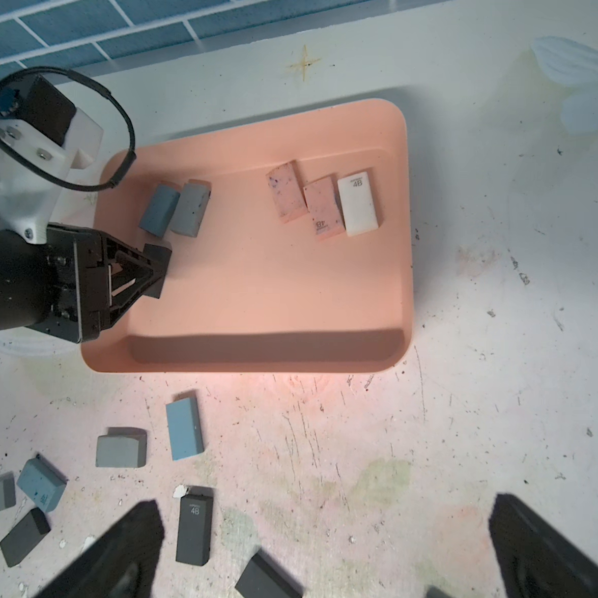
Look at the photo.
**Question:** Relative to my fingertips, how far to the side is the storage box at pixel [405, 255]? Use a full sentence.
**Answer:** The horizontal offset in the image from the tool tip to the storage box at pixel [405, 255] is 6.6 centimeters to the right.

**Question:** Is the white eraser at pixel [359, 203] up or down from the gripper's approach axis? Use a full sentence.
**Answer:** In the end effector's frame, pointing straight at the white eraser at pixel [359, 203] requires the gripper to move up.

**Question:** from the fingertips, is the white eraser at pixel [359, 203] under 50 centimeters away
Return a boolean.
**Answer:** True

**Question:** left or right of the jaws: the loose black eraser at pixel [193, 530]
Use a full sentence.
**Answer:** From the hand's current position, the loose black eraser at pixel [193, 530] is to the left.

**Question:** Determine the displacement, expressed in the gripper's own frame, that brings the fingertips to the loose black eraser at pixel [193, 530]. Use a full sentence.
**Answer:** The TCP reaches the loose black eraser at pixel [193, 530] after a tool-frame translation of 9.9 centimeters to the left, 17.6 centimeters down and 10.9 centimeters forward.

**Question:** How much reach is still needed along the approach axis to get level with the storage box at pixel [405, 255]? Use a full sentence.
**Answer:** Projected onto the approach axis, the distance from the fingertips to the storage box at pixel [405, 255] comes to 19.0 centimeters.

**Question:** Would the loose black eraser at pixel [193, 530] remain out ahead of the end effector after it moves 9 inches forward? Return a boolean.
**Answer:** False

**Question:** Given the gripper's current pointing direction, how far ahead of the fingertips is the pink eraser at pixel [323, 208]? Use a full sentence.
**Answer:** For the fingertips to be even with the pink eraser at pixel [323, 208], the arm must advance 23.4 centimeters.

